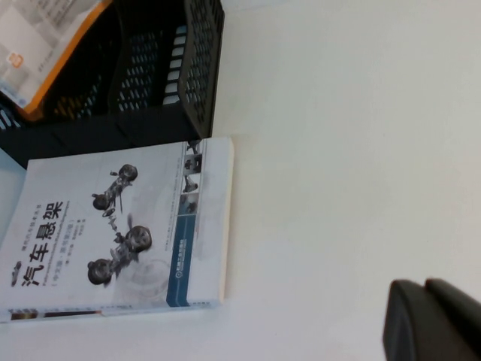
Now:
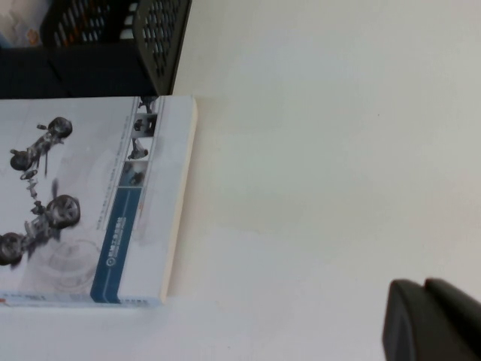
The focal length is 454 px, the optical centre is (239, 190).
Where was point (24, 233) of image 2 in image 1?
[111, 258]
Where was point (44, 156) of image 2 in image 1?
[119, 196]
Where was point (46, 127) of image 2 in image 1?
[117, 173]
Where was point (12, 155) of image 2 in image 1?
[93, 198]
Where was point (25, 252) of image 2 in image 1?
[113, 273]
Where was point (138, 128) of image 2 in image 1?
[188, 167]
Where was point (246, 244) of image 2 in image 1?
[282, 252]
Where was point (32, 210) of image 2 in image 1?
[115, 240]
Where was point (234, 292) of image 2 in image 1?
[277, 291]
